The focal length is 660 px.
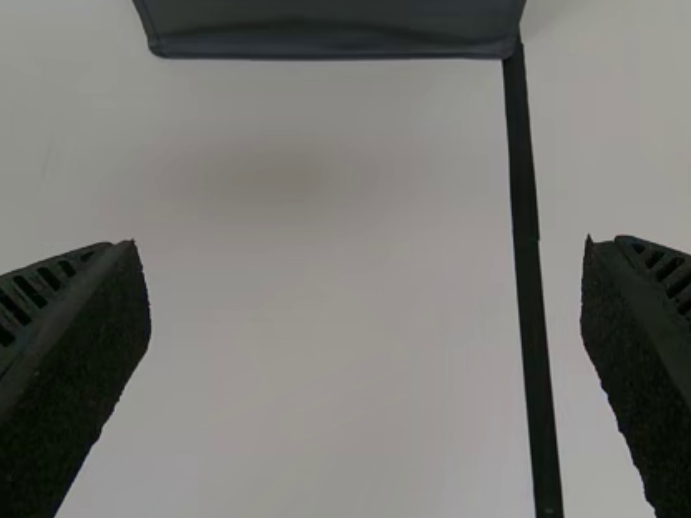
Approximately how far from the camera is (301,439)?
422 mm

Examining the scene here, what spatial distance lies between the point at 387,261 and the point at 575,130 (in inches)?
7.26

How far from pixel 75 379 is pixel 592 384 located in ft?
1.279

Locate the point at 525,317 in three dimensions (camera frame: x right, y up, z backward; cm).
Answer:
(12.4, -4.0, -44.2)

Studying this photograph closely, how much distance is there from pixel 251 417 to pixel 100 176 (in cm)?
21.4

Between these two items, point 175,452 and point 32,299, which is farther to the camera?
point 175,452

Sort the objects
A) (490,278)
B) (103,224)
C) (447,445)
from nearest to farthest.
1. (447,445)
2. (490,278)
3. (103,224)

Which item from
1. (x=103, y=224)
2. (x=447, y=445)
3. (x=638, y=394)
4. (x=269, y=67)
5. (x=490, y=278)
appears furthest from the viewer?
(x=269, y=67)

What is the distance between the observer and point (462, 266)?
457 millimetres

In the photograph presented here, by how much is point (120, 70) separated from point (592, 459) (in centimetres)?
45.4

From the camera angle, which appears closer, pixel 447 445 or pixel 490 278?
pixel 447 445

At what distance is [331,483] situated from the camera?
411 mm

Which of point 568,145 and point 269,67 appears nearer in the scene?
point 568,145

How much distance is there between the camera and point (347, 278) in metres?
0.458

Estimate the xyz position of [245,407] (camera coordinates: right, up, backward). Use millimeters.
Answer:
(-63, -94, -430)

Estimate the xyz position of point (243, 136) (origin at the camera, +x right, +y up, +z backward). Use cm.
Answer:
(-7.7, 9.4, -50.4)

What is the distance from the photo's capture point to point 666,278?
0.095 m

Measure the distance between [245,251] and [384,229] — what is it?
0.100 m

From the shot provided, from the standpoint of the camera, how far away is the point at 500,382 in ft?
1.399

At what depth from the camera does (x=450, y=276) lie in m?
0.455

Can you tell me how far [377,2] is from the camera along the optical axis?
46.3 cm

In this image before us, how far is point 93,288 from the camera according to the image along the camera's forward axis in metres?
0.101

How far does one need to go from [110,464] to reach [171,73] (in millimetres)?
293
